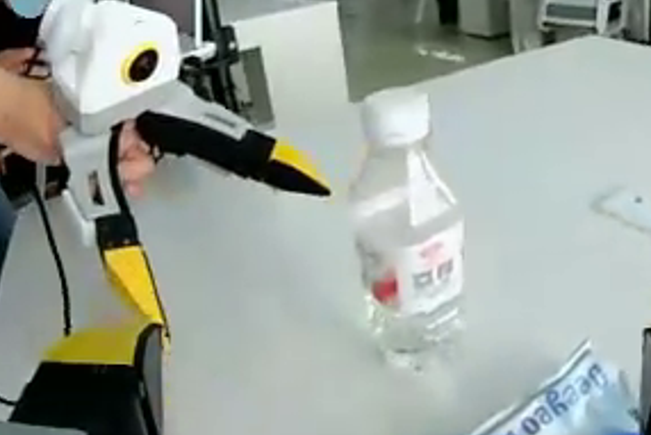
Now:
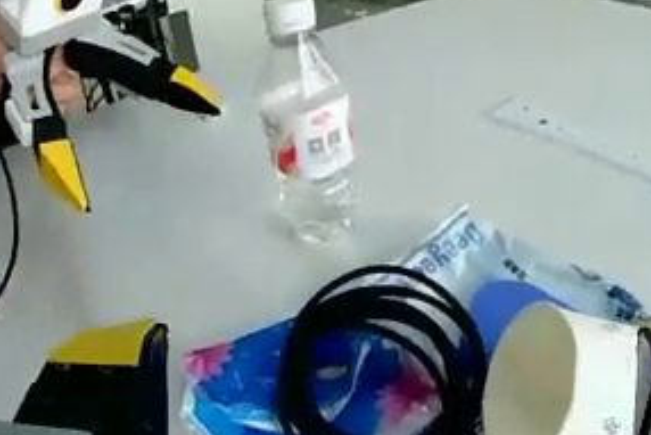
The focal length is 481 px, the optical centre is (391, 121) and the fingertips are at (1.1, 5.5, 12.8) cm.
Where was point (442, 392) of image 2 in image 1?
out of view
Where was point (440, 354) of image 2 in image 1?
out of view
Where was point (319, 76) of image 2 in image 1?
[433, 196]
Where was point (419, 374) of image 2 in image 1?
out of view
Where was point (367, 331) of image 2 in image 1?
out of view
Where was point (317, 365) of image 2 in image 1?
out of view
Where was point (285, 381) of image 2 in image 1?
out of view
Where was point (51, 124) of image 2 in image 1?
[118, 224]
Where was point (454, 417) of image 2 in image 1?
out of view
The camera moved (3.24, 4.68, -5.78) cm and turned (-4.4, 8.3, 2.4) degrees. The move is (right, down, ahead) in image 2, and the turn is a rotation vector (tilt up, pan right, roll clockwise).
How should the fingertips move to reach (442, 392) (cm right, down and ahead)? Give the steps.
In image 1: out of view, so can't triangulate
Estimated depth ~ 19.6 cm
Right of the camera ~ 2.4 cm
Down from the camera ~ 12.6 cm
From the fingertips = (right, down, depth) - fingertips = (2.4, 12.6, 19.6) - (1.1, 5.5, 12.8) = (1.3, 7.1, 6.8) cm
Between the fingers? no
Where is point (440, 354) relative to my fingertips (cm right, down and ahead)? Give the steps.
In image 1: out of view, so can't triangulate
Estimated depth ~ 20.7 cm
Right of the camera ~ 2.3 cm
Down from the camera ~ 11.0 cm
From the fingertips = (right, down, depth) - fingertips = (2.3, 11.0, 20.7) - (1.1, 5.5, 12.8) = (1.2, 5.5, 7.9) cm
Between the fingers? no
